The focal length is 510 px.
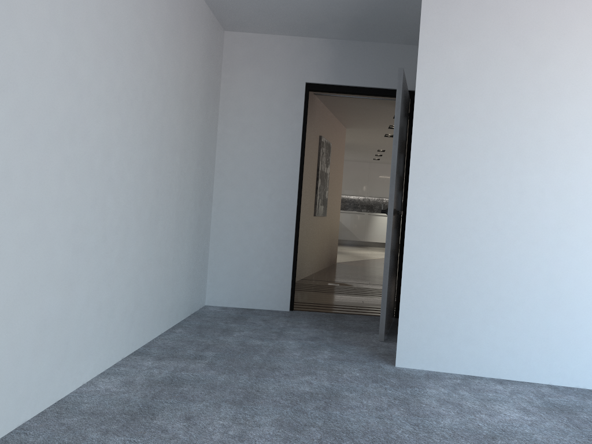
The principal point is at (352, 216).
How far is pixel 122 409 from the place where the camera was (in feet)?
7.30

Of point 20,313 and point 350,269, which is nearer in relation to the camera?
point 20,313

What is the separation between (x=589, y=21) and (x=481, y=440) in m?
2.42

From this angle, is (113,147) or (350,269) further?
(350,269)

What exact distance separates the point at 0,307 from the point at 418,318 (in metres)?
2.15

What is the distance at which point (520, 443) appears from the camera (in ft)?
7.15

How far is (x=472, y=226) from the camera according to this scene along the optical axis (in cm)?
310

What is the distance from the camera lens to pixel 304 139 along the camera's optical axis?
4656mm

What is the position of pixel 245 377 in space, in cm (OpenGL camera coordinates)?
(-58, -87, -276)

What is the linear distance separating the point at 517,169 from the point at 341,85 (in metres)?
2.13

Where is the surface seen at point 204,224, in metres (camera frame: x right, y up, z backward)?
(-1.28, -0.07, -4.43)

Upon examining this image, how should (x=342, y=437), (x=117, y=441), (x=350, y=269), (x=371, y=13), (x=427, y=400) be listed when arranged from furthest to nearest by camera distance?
(x=350, y=269) > (x=371, y=13) > (x=427, y=400) > (x=342, y=437) > (x=117, y=441)

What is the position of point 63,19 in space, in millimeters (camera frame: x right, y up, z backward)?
(-1190, 817, -2103)

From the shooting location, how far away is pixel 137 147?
2.92m

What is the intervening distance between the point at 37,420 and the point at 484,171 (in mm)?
2564

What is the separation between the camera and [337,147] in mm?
8721

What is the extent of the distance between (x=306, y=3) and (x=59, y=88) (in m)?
2.25

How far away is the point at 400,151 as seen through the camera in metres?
4.07

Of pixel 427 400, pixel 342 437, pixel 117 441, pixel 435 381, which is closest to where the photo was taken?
pixel 117 441

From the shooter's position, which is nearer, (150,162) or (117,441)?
(117,441)

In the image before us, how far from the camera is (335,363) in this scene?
10.3 feet

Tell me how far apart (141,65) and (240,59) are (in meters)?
1.82

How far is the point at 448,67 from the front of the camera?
312 cm
